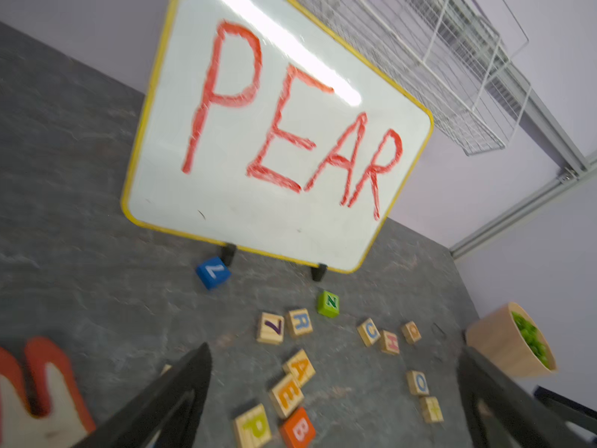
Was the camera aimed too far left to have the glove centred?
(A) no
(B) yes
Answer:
A
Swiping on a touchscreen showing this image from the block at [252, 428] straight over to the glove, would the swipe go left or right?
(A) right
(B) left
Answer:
B
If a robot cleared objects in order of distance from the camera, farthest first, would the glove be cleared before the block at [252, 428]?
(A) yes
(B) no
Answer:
B
